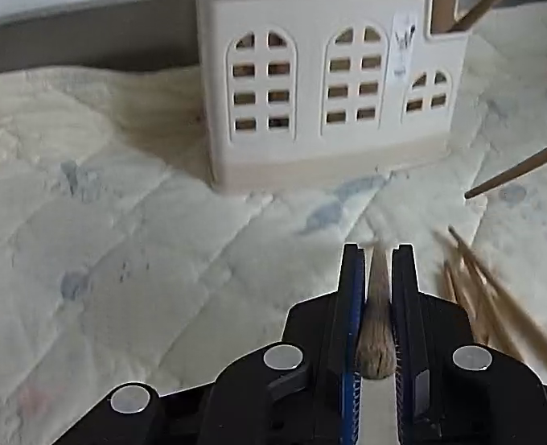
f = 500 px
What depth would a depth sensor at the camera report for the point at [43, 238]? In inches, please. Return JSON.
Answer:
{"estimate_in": 12.4}
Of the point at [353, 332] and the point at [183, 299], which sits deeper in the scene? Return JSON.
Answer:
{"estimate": "point at [183, 299]"}
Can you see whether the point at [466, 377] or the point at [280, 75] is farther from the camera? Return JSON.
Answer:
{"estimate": "point at [280, 75]"}
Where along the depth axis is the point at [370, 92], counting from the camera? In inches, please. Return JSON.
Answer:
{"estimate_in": 12.6}
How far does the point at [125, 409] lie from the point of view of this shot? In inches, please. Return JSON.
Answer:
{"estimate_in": 3.0}
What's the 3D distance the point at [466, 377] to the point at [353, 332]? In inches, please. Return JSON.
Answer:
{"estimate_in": 1.0}
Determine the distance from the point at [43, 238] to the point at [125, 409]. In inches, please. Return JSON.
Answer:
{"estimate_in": 10.8}
